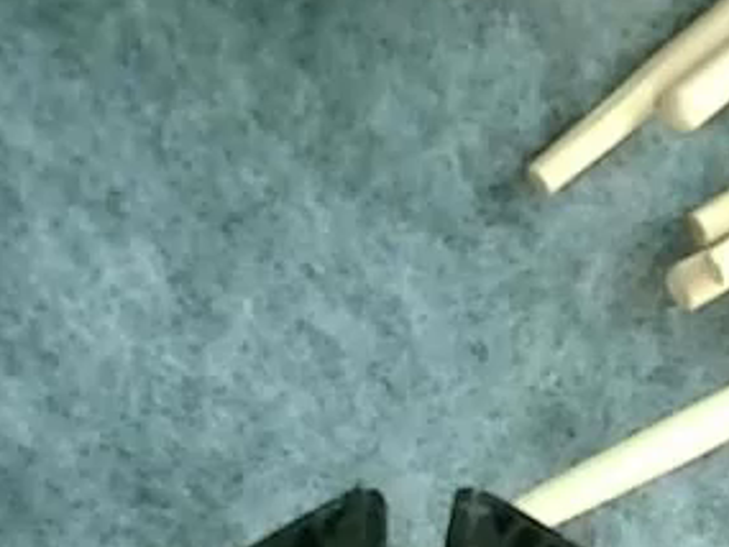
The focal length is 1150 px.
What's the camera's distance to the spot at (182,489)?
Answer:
12.9 centimetres.
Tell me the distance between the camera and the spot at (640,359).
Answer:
14.0 centimetres.
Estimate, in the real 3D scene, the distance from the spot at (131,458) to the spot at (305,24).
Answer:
5.2 centimetres.
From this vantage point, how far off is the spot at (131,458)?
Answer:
12.8 centimetres.
